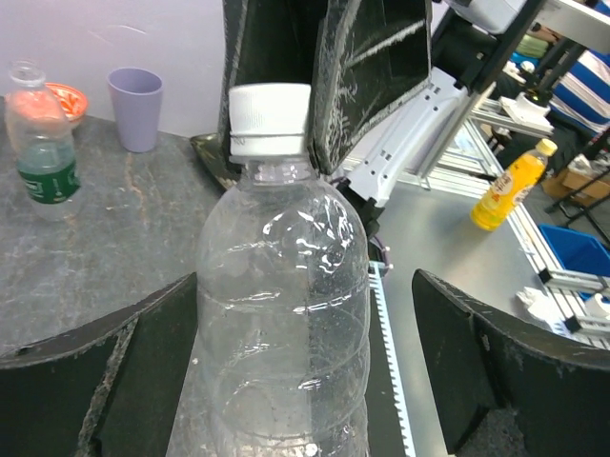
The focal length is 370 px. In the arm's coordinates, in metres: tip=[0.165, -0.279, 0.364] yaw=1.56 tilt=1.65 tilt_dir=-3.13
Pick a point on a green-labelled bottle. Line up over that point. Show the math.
Green-labelled bottle: pixel (38, 133)
Where the gripper would land: (306, 276)
Error right in the picture ≈ -0.281 m
Error up in the picture ≈ 0.295 m
Picture right, in the arm's axes = (cos(yaw), sin(yaw)) = (cos(1.56), sin(1.56)) = (0.011, 1.000)
Picture up, in the arm's axes = (-sin(yaw), cos(yaw)) = (-1.000, 0.011)
Move = error right × picture right + error up × picture up = -0.281 × (0.011, 1.000) + 0.295 × (-1.000, 0.011) = (-0.298, -0.278) m
Target = tip + move = (0.165, -0.279) + (-0.298, -0.278) = (-0.133, -0.557) m
Length of the move = √((-0.298)² + (-0.278)²) = 0.408 m
Lined up already (within 0.02 m)? 0.408 ≥ 0.02, so no
